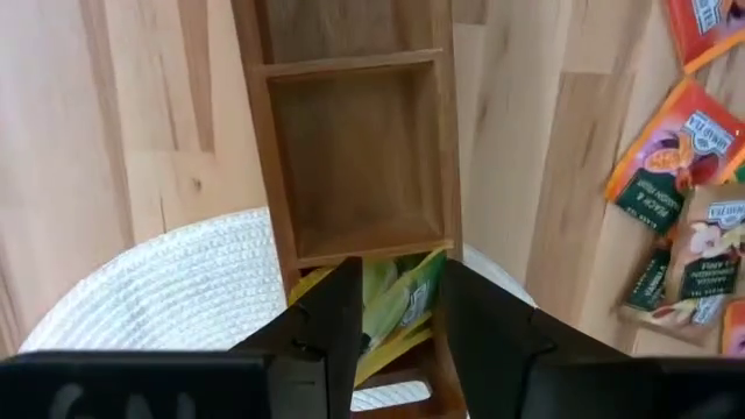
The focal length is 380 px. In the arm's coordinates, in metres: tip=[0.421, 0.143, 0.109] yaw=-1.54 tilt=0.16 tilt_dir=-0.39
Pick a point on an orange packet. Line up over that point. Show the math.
Orange packet: at (687, 153)
Going straight down, the gripper lands at: (385, 218)
Offset right in the picture ≈ 0.175 m
Offset up in the picture ≈ 0.032 m
Picture right, in the arm's axes = (cos(yaw), sin(yaw)) = (cos(-1.54), sin(-1.54)) = (0.031, -1.000)
Picture up, in the arm's axes = (-sin(yaw), cos(yaw)) = (1.000, 0.031)
Move = offset right × picture right + offset up × picture up = 0.175 × (0.031, -1.000) + 0.032 × (1.000, 0.031) = (0.037, -0.174) m
Target = tip + move = (0.421, 0.143) + (0.037, -0.174) = (0.458, -0.031) m
Distance to move = √(0.037² + (-0.174)²) = 0.178 m
Lined up before the move (within 0.02 m)? 0.178 ≥ 0.02, so no
